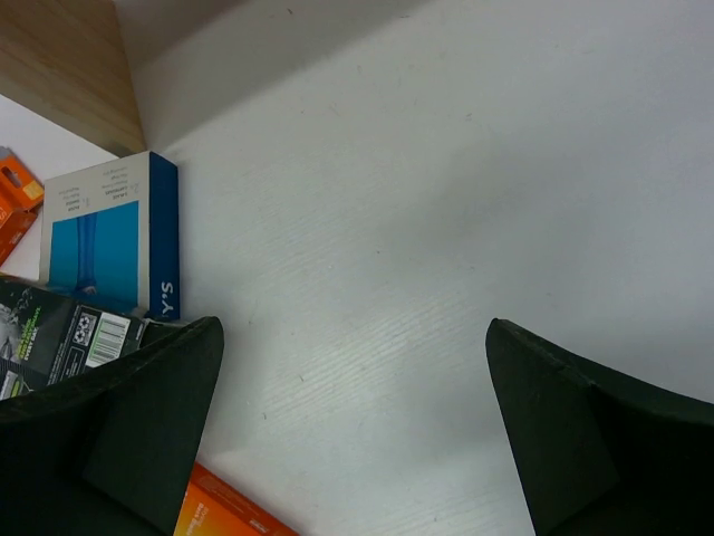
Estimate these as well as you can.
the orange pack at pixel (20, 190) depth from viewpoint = 41.5 cm
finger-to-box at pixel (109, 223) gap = 28.1 cm
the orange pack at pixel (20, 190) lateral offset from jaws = left 31.6 cm
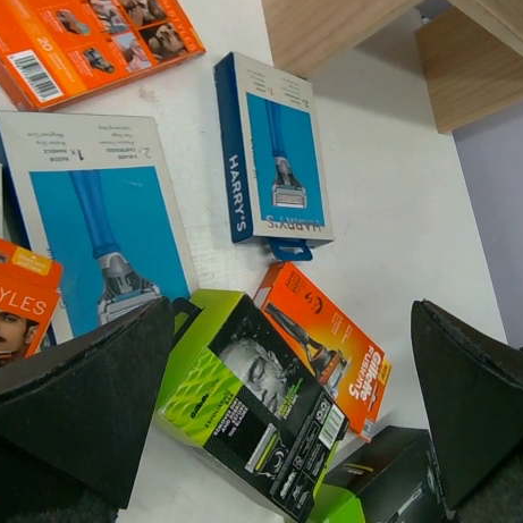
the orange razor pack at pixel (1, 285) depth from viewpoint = 23.9 cm
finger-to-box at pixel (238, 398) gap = 18.1 cm
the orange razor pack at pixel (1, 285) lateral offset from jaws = left 16.2 cm
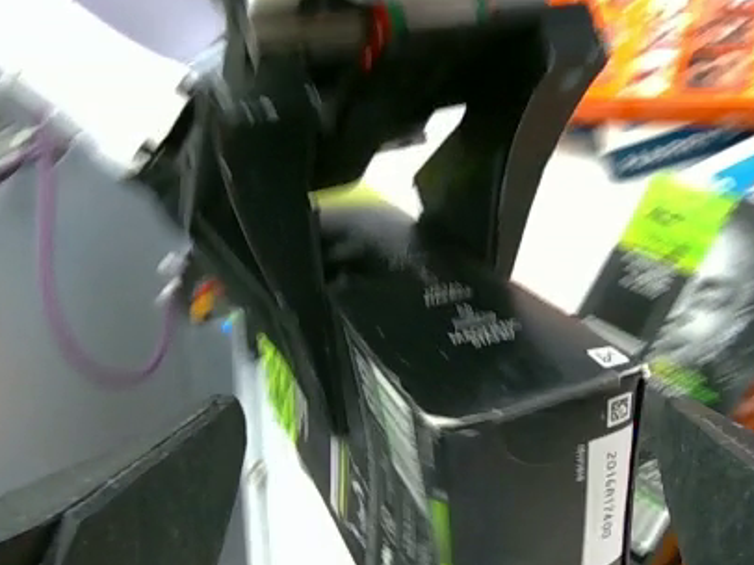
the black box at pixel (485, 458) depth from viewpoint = 15.0 cm
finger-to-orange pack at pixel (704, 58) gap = 36.5 cm
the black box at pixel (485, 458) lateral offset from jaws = right 1.0 cm
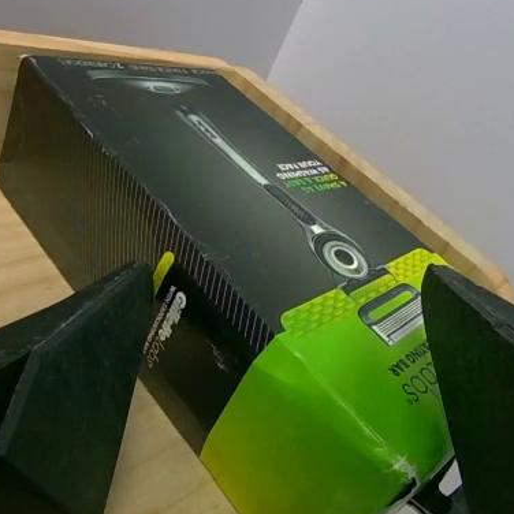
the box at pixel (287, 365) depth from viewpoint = 12.9 cm
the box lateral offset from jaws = right 0.3 cm
